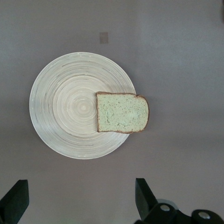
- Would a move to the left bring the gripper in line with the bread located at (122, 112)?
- no
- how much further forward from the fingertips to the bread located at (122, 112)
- approx. 329 mm
